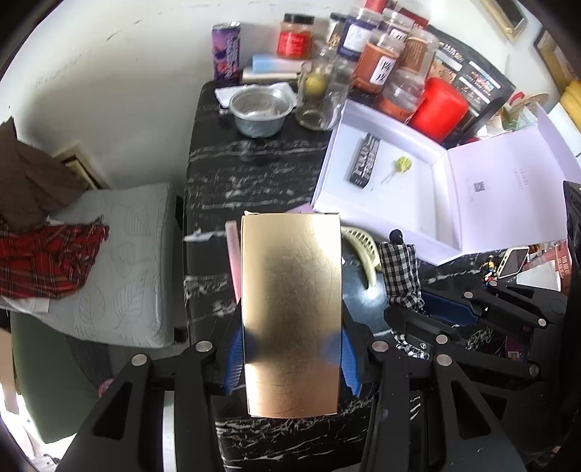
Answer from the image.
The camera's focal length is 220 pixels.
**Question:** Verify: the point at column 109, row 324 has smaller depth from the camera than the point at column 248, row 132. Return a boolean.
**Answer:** false

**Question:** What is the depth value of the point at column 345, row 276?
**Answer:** 273 mm

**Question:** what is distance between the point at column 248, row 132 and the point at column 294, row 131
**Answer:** 83 mm

